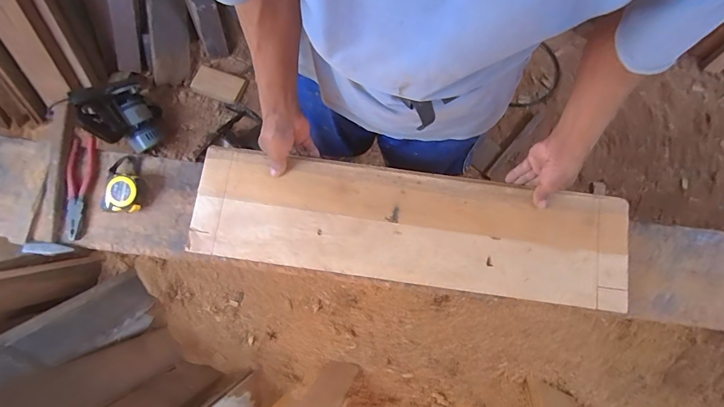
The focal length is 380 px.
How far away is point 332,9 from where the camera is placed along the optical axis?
1.123 ft

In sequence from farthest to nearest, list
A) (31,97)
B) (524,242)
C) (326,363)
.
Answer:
(31,97) > (326,363) > (524,242)

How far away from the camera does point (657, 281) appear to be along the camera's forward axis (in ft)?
2.219

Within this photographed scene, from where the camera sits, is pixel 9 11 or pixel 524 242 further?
pixel 9 11

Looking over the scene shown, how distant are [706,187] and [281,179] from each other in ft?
4.892

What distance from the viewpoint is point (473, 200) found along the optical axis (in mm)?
674

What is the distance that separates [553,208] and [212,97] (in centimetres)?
116.7

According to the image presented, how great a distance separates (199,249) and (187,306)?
0.562m

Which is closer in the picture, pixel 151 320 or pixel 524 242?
pixel 524 242

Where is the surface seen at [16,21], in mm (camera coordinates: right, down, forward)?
(-1000, -526, 1113)

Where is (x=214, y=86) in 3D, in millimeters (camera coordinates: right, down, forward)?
(-522, -417, 1365)

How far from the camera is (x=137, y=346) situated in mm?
985

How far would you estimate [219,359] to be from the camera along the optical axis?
1.084 meters

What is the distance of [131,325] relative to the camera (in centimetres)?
102.1

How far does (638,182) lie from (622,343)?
0.685 m

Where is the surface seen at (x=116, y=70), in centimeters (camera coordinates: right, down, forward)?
(-85.9, -46.7, 134.5)

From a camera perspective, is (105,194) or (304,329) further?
(304,329)

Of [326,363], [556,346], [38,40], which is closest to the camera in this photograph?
[556,346]

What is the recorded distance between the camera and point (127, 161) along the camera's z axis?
714mm

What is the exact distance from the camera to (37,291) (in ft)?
3.217

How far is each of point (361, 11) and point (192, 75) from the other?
1.246m

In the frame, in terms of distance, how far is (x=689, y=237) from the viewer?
68.8 centimetres

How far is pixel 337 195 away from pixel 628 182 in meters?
1.177
